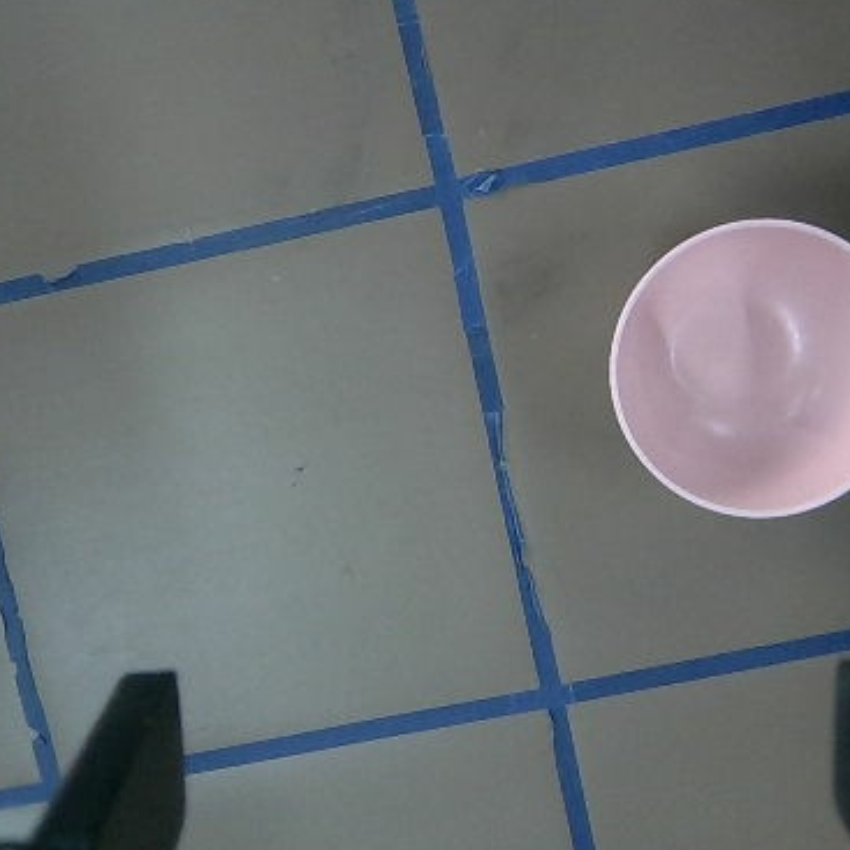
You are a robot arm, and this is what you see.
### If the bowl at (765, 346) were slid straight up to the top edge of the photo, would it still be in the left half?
No.

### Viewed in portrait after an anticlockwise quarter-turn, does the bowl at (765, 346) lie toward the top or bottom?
Top.

